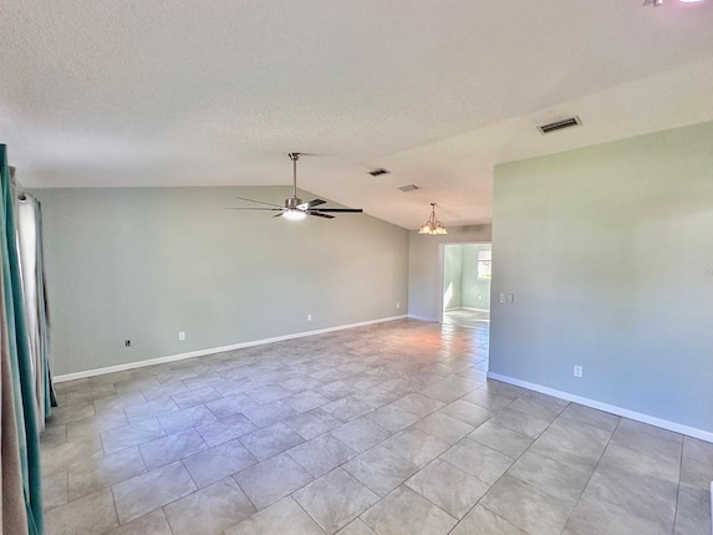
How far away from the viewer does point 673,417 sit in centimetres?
319

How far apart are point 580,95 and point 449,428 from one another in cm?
314

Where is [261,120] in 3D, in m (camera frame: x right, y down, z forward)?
(-0.80, -1.24, 2.76)

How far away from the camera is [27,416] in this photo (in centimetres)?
162

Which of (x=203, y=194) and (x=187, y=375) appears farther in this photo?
(x=203, y=194)

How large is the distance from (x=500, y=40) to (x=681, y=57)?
133 cm

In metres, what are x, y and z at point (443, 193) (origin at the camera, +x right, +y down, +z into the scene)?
(1.57, -1.33, 5.89)

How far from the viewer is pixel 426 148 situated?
13.0ft

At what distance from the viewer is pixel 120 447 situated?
2.88 meters

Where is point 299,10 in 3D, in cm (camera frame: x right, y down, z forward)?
(-26, -116, 149)

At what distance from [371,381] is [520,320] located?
7.00 feet

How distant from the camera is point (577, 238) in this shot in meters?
3.75

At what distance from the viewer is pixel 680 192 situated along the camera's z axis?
10.2 feet

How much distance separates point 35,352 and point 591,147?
6.02 m

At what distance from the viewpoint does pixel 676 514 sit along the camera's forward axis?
2.14m

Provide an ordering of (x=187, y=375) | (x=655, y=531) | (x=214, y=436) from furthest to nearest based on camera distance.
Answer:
(x=187, y=375), (x=214, y=436), (x=655, y=531)

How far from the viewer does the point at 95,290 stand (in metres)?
4.59

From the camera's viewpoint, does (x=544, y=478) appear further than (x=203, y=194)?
No

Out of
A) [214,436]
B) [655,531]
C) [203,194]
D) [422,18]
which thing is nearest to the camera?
[422,18]

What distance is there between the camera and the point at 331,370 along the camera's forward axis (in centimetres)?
489

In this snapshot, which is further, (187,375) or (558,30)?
(187,375)

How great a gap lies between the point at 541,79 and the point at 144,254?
5386 mm

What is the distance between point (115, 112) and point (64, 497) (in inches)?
108
